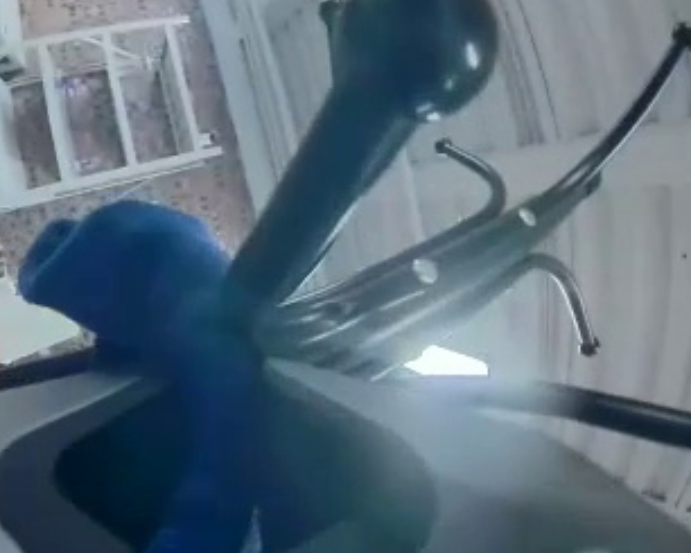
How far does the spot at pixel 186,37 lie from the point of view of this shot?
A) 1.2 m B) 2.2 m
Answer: B) 2.2 m
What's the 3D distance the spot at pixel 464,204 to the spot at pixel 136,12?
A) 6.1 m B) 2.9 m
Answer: B) 2.9 m
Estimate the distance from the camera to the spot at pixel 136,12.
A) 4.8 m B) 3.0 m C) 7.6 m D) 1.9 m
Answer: D) 1.9 m
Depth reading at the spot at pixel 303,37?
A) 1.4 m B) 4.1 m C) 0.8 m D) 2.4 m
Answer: D) 2.4 m
